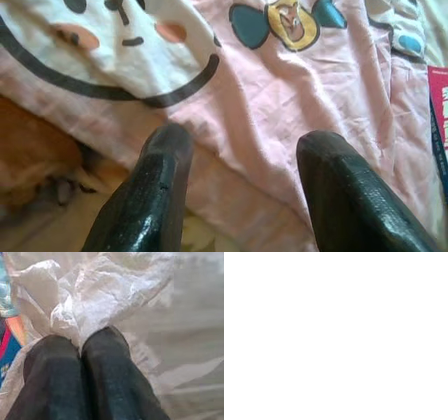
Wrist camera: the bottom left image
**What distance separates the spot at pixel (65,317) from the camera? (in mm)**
~100 millimetres

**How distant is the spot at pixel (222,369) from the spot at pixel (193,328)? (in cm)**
~4.0 centimetres

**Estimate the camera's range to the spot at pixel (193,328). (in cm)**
~27.3 centimetres

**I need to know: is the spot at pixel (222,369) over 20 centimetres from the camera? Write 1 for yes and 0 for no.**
1

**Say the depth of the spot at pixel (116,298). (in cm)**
~10.5 centimetres

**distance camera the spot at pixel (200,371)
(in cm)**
~26.2 centimetres

